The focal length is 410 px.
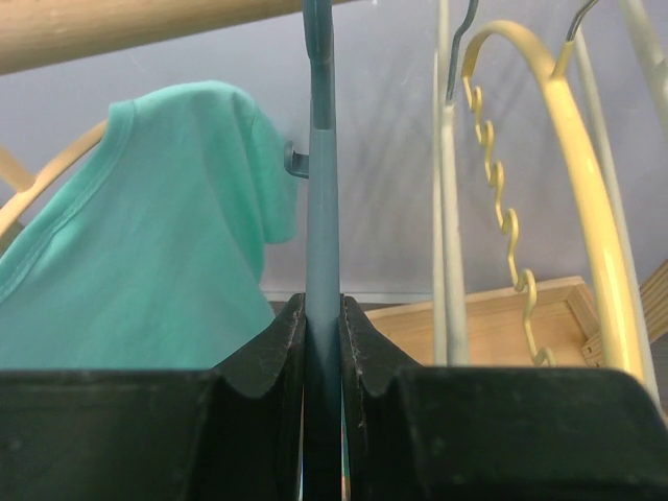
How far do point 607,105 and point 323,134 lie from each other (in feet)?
1.322

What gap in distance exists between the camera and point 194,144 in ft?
0.953

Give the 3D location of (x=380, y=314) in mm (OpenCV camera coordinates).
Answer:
(79, 91, 627)

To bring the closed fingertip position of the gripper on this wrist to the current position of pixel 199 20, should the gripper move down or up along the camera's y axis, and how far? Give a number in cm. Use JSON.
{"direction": "up", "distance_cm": 9.9}

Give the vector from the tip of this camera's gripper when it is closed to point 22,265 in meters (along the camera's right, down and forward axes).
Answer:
(-0.142, -0.013, 0.042)

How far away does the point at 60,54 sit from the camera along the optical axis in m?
0.145

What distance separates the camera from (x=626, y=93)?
0.399 m

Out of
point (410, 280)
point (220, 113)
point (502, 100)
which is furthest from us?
point (410, 280)

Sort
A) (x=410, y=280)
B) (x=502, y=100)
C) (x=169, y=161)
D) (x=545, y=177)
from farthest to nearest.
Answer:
(x=410, y=280), (x=545, y=177), (x=502, y=100), (x=169, y=161)

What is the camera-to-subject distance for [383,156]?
0.495 m

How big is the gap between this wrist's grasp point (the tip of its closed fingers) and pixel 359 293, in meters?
0.578

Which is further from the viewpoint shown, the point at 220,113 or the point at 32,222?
the point at 220,113

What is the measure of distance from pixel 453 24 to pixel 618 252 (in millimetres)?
307

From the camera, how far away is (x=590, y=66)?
1.236 ft

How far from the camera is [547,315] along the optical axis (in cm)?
62.8

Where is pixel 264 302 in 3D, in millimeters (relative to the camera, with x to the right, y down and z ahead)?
(-70, 52, 451)

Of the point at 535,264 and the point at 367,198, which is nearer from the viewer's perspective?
the point at 367,198

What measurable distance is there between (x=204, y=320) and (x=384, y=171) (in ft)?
0.958

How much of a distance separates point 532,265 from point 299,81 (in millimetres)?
440

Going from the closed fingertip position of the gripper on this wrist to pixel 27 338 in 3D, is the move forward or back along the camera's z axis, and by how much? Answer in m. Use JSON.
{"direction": "forward", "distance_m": 0.053}

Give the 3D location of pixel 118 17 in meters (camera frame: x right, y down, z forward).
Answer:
(-0.070, -0.079, 0.135)

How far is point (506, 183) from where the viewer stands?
50.3 cm

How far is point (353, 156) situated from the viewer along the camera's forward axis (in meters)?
0.500

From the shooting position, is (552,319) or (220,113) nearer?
(220,113)

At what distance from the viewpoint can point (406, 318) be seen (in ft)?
2.070

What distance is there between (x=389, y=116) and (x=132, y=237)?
1.018ft

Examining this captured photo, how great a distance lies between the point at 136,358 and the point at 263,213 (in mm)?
193
